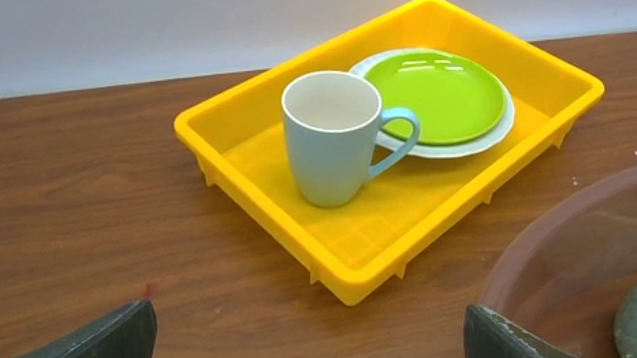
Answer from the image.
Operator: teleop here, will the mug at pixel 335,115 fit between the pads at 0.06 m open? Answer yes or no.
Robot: no
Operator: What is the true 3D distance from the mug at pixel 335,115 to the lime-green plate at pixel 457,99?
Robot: approximately 0.158 m
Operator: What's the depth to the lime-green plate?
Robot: approximately 0.559 m
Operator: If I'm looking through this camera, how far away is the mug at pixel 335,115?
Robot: approximately 0.473 m
